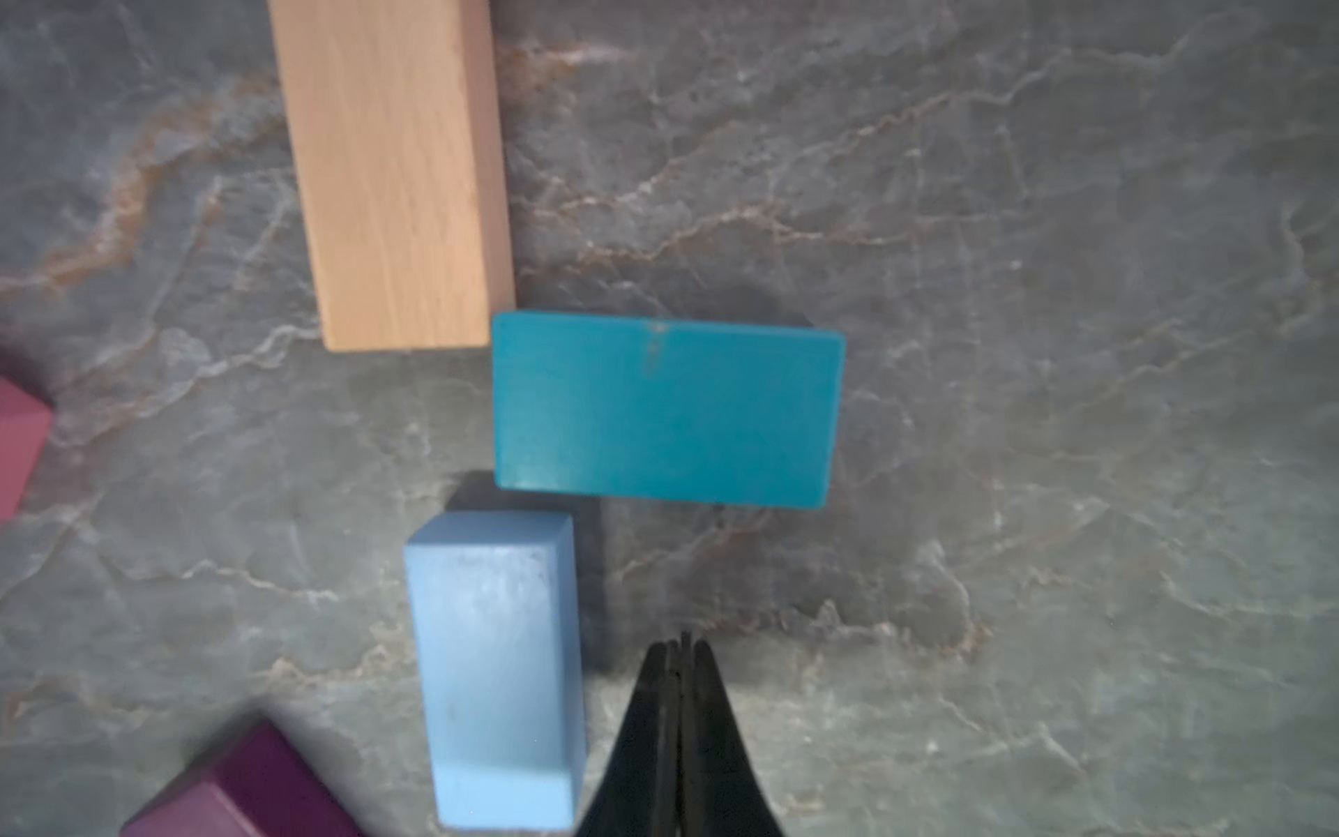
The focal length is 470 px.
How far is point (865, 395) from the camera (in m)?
0.10
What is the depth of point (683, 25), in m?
0.08
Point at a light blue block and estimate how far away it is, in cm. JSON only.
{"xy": [490, 565], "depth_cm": 8.7}
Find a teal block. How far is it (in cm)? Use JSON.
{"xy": [634, 408], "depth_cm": 8.2}
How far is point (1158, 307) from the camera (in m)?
0.09
